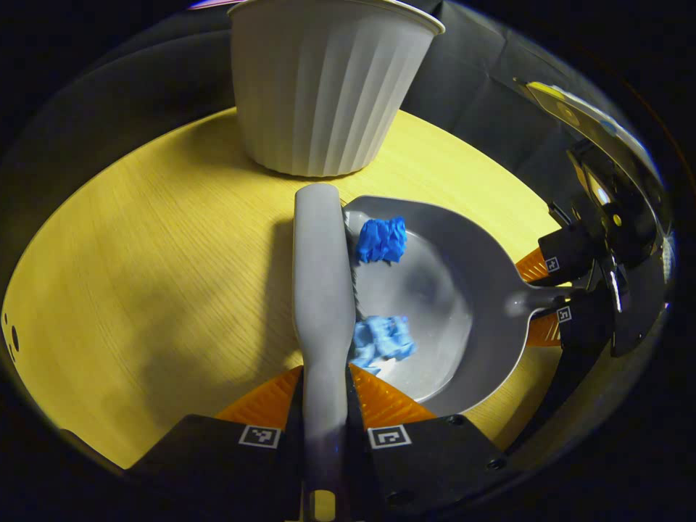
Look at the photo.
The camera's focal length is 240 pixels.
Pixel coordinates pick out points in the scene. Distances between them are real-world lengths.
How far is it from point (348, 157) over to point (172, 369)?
Approximately 29.2 cm
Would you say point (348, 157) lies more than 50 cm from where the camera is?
No
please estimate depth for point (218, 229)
Approximately 19.5 cm
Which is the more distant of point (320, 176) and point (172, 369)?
Point (320, 176)
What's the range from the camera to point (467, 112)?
Approximately 34.6 cm
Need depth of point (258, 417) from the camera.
Approximately 6.4 cm
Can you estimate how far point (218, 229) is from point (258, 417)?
Approximately 19.0 cm
